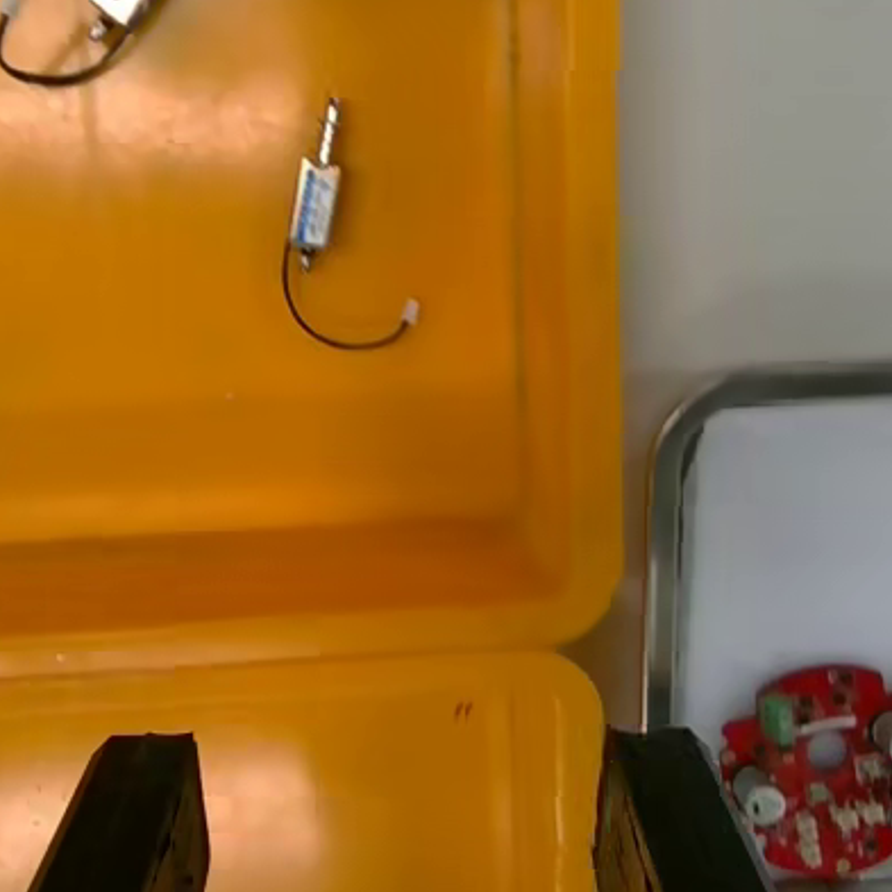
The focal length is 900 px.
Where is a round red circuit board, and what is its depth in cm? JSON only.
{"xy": [831, 772], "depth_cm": 37.2}
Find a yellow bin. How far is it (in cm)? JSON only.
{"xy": [105, 439], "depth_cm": 33.9}
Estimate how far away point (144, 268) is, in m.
0.328
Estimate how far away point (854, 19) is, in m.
0.326
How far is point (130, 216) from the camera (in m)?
0.324
